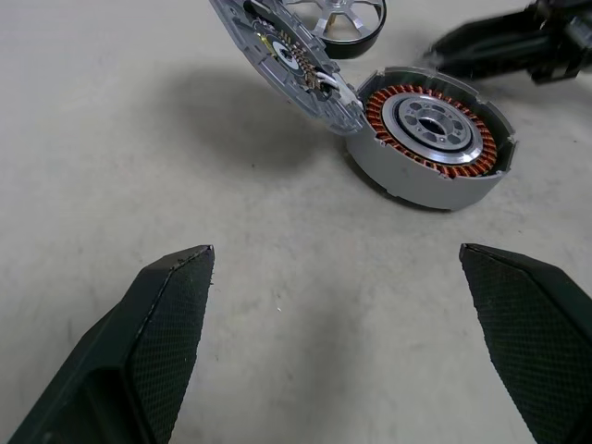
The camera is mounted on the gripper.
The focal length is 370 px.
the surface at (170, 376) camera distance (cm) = 7
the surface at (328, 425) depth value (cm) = 11
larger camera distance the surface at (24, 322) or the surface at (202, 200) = surface at (202, 200)
